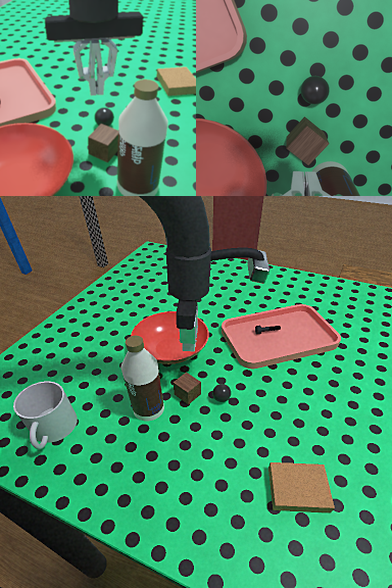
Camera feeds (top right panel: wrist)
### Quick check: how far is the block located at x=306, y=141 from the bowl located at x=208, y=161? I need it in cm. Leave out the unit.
16.7

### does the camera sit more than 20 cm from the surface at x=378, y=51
yes

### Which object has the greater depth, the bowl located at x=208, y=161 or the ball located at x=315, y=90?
bowl

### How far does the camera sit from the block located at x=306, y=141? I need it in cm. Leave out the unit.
24.6

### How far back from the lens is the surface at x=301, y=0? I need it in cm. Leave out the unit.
24.7

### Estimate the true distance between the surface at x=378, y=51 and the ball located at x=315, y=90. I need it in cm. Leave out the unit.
11.4

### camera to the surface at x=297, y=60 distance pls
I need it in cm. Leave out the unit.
26.3

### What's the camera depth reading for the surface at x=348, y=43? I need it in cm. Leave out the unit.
26.0

